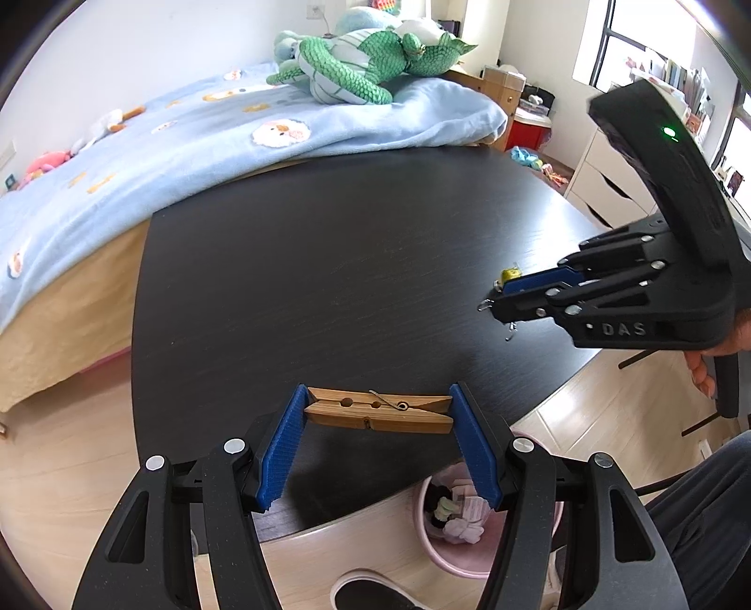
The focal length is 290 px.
What's the end-to-end length of the wooden clothespin @ <371, 409>?
1. 55mm 2. 25mm
Answer:
1. 55mm
What's the camera depth reading for the wooden clothespin @ <371, 409>?
1. 159mm 2. 109mm 3. 231mm
Answer:
2. 109mm
How far is the light blue blanket @ <191, 117> from where the picture was taken?
1. 260mm 2. 498mm 3. 136mm
Answer:
2. 498mm
